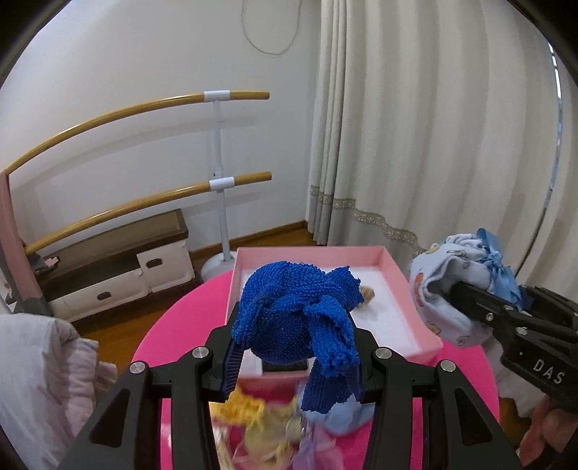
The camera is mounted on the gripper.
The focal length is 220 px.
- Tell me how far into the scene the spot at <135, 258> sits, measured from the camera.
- 1077 mm
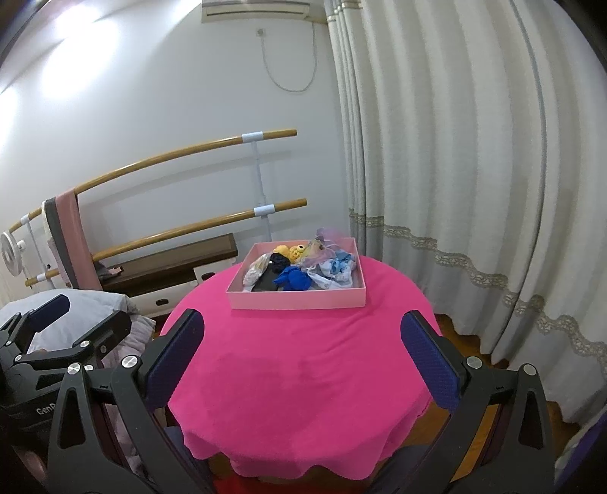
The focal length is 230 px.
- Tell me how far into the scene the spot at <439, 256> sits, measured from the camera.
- 1104 mm
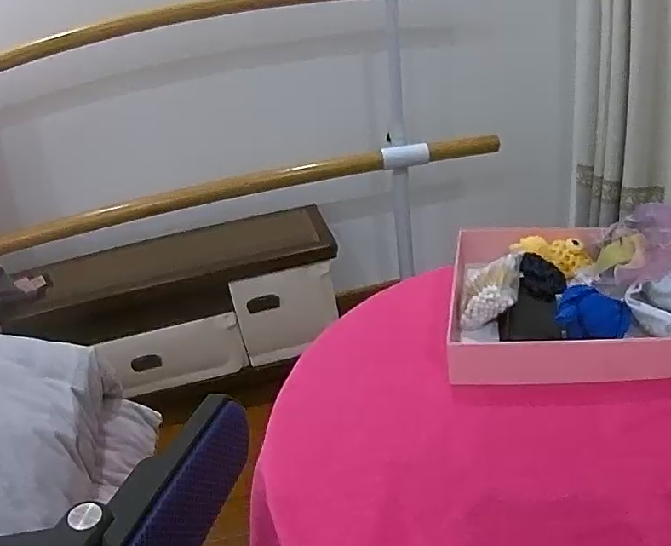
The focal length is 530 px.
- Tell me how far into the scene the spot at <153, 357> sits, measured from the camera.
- 1526 mm
